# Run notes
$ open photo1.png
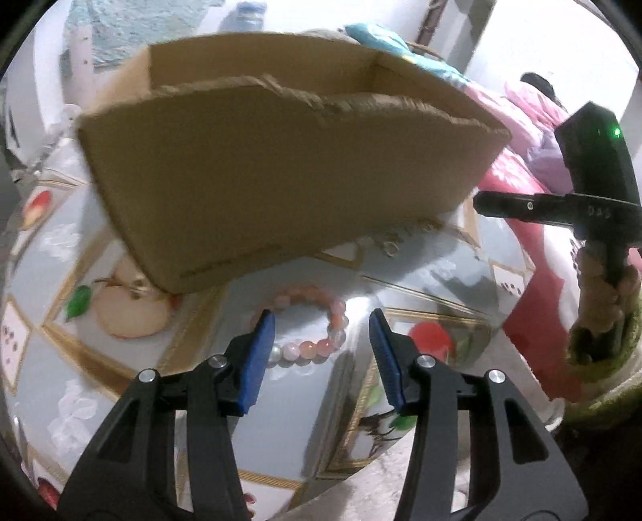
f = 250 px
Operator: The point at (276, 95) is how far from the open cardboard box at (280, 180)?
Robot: 3.8 centimetres.
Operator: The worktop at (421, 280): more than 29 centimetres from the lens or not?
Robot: No.
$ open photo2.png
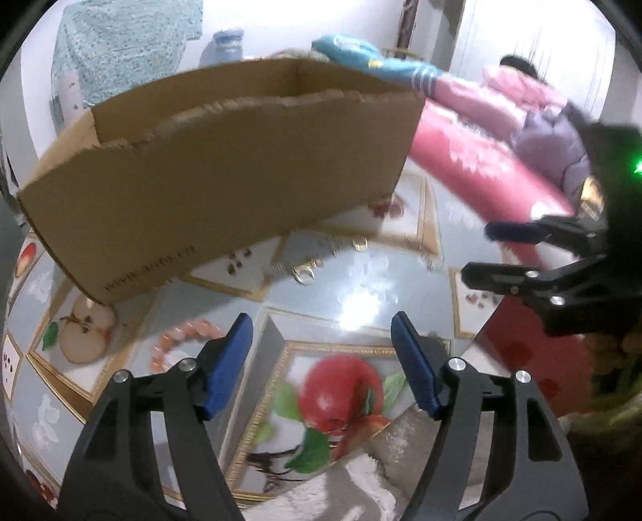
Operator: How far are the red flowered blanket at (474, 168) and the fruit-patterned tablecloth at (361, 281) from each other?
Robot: 25.6 centimetres.
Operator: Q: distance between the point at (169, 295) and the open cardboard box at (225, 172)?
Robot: 9.6 centimetres.
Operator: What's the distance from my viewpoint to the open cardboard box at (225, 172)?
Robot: 12.7 centimetres.
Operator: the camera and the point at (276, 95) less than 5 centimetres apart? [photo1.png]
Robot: No.
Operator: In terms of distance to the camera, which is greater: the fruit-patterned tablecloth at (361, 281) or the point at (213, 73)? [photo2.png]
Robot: The point at (213, 73).
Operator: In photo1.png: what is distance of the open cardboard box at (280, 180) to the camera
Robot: 9.6 centimetres.
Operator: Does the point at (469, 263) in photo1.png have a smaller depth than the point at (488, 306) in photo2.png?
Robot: No.
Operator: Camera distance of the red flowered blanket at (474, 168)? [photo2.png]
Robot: 28.6 centimetres.
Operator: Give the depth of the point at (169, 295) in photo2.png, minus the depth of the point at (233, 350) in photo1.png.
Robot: 6.4 centimetres.
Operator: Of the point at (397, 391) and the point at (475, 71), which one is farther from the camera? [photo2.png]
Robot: The point at (475, 71).
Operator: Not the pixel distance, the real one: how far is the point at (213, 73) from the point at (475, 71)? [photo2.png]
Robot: 273.0 centimetres.
